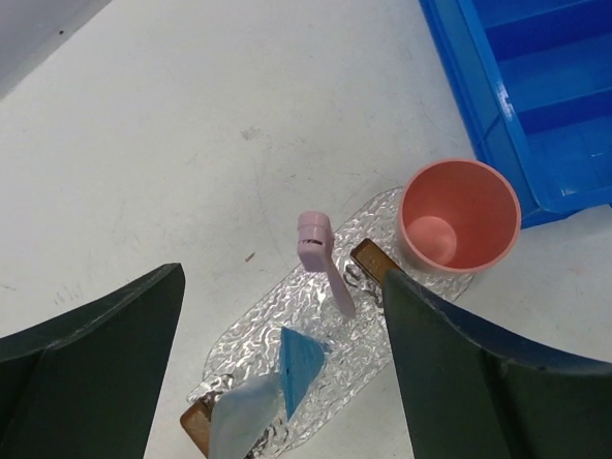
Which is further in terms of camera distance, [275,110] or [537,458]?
[275,110]

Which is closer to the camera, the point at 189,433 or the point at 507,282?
the point at 189,433

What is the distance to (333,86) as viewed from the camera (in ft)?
1.39

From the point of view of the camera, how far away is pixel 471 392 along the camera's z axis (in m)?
0.07

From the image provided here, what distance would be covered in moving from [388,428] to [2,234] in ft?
1.43

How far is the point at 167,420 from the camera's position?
36.3 cm

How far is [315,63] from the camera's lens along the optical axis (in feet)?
1.42

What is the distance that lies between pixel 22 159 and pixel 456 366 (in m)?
0.51

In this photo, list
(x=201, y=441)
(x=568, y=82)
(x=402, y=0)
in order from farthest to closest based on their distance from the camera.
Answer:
(x=402, y=0), (x=568, y=82), (x=201, y=441)

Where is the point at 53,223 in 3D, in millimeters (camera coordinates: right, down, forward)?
(-268, -6, 420)

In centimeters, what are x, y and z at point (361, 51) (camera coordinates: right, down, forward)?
(5.9, -18.9, 43.1)

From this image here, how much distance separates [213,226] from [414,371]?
31.7 centimetres

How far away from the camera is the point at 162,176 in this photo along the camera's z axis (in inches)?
16.53

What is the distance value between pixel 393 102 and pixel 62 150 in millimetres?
362

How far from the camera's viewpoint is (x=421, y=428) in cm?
10.4

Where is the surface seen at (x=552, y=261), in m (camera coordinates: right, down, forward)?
(0.218, 0.028, 0.362)

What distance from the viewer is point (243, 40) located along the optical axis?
1.475 feet

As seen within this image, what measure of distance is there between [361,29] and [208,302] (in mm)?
327

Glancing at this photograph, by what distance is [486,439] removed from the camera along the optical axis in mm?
69

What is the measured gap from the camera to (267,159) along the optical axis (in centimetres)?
41.3

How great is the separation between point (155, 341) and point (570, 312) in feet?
1.17

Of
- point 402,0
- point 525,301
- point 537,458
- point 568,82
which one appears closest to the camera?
point 537,458

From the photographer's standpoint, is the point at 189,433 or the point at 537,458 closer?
the point at 537,458
